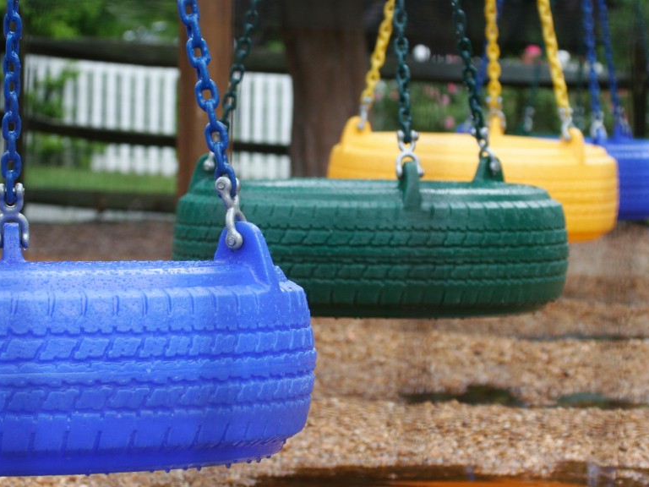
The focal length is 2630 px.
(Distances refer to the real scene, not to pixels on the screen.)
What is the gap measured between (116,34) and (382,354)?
14298mm

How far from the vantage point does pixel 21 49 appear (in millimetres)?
12197

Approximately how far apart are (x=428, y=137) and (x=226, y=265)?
440cm

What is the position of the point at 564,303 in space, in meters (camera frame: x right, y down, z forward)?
(1.10, 0.27, 12.09)

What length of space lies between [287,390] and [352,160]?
4.20 m

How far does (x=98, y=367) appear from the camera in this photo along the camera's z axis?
304 cm

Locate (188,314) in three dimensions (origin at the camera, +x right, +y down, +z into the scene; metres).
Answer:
(-0.16, 0.08, 3.14)

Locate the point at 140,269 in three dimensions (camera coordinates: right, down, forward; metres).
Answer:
(-0.24, 0.03, 3.41)

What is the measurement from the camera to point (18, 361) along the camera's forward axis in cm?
301

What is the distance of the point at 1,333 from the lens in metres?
3.00

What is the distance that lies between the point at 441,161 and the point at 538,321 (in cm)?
395

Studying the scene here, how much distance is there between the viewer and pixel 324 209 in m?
5.36

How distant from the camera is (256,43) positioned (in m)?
15.1

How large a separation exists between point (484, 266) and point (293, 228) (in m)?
0.41

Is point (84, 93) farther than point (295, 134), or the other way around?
point (84, 93)

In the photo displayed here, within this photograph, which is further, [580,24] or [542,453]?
[580,24]

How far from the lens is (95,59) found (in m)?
15.9

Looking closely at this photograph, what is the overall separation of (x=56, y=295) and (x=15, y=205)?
0.45 metres

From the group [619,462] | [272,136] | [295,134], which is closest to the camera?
[619,462]

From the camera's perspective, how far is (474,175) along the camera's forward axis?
682 centimetres

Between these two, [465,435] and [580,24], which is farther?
[580,24]

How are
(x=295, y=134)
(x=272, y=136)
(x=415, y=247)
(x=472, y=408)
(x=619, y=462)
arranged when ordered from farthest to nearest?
(x=272, y=136) → (x=295, y=134) → (x=472, y=408) → (x=619, y=462) → (x=415, y=247)

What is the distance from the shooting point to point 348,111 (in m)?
12.9
